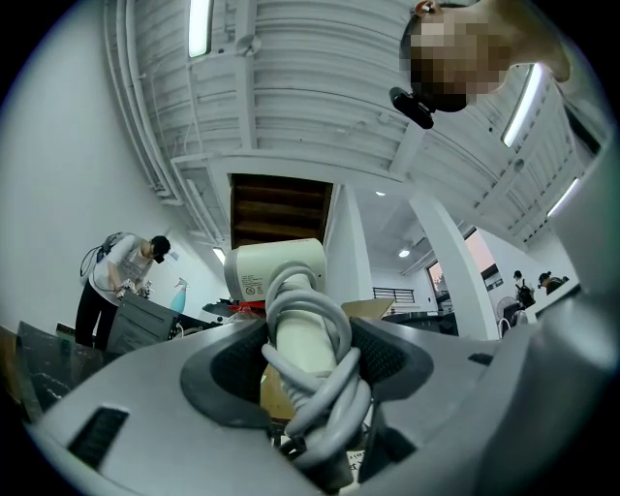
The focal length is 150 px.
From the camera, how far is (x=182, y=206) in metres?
1.988

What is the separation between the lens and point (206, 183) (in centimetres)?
171.5

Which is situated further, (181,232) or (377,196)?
(377,196)

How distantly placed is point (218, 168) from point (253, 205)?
634 mm

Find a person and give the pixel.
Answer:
(120, 275)

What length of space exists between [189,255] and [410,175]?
4004 mm

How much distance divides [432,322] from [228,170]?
2.400 metres

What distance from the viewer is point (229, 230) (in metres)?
2.492

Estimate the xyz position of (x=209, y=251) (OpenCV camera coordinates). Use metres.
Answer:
(-2.347, 0.057, 3.082)

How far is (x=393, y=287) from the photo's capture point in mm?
5837

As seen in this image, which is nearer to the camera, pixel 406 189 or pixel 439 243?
pixel 439 243

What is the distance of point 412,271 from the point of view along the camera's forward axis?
20.405 feet

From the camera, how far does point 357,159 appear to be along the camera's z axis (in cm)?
150.2

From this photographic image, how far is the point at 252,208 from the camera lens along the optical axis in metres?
1.797

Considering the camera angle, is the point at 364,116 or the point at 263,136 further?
the point at 263,136

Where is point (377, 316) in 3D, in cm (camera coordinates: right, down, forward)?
(26.3, 26.0, 50.6)

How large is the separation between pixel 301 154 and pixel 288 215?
762 mm

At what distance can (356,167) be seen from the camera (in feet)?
4.506
